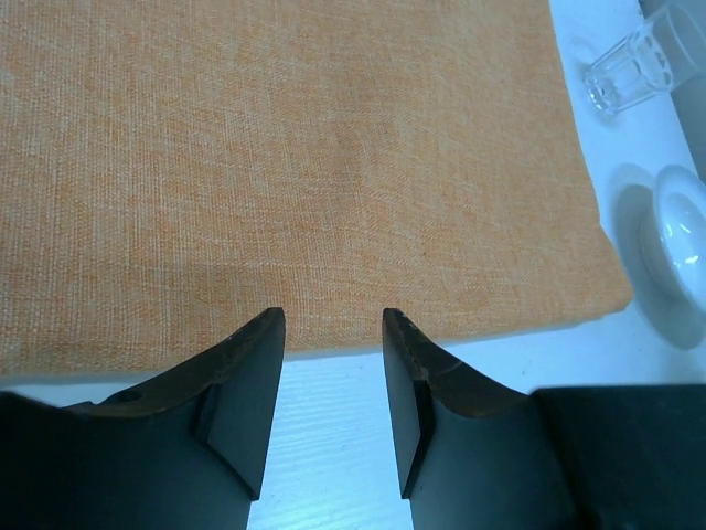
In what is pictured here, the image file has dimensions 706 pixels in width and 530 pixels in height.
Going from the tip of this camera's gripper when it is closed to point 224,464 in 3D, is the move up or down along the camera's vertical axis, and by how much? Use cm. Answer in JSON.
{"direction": "down", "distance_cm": 2.1}

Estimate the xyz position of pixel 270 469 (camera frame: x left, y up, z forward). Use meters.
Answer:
(0.040, -0.093, 0.201)

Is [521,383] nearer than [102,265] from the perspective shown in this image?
No

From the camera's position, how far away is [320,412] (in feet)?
0.727

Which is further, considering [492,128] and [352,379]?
[492,128]

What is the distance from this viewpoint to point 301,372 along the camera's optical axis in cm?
22.2

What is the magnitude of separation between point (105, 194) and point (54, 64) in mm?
64

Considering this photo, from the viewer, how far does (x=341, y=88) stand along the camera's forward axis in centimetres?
26.6

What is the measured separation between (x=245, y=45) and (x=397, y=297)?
0.168m

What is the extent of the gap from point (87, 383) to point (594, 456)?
19.1 centimetres

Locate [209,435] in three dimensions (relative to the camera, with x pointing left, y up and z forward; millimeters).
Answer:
(25, -28, 72)

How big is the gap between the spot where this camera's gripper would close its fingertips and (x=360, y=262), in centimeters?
8.6

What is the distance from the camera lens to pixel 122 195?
0.611ft

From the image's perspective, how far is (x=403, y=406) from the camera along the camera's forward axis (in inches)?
3.92

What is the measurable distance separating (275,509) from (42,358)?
11.8cm

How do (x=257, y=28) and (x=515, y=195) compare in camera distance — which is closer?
(x=257, y=28)

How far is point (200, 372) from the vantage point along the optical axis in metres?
0.089

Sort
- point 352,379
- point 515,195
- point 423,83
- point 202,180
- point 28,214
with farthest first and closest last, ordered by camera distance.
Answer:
point 515,195, point 423,83, point 352,379, point 202,180, point 28,214

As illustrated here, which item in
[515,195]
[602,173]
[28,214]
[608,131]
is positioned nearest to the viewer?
[28,214]

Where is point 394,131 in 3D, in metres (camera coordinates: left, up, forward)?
(-0.024, 0.088, 0.272)

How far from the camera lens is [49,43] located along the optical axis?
18.9 centimetres

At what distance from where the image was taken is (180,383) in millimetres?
83

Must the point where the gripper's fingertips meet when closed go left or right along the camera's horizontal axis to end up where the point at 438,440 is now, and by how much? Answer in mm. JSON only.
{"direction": "right", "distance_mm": 18}

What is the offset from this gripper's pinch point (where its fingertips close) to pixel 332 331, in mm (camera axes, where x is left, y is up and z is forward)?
(6, -13, 62)

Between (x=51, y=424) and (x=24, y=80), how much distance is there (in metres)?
0.203

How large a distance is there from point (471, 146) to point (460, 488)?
0.292m

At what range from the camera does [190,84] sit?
0.221 meters
